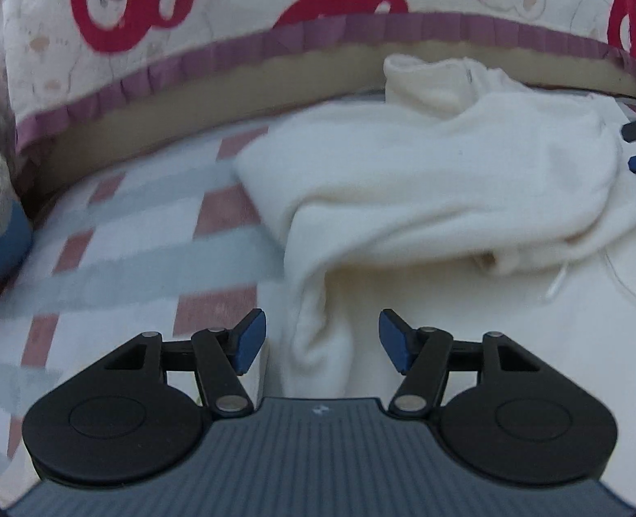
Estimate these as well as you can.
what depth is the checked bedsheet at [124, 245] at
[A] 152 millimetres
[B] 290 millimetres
B
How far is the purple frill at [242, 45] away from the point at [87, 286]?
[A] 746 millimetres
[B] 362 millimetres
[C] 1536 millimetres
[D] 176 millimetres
B
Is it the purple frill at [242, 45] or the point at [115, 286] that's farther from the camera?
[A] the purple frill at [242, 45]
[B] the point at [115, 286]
A
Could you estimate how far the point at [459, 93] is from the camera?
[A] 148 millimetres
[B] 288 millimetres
B
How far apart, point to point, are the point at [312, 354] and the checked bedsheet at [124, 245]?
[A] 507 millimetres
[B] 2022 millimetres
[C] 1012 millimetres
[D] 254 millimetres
D
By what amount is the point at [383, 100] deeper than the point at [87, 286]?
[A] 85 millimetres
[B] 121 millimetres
B
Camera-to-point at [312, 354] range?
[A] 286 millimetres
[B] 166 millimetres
B
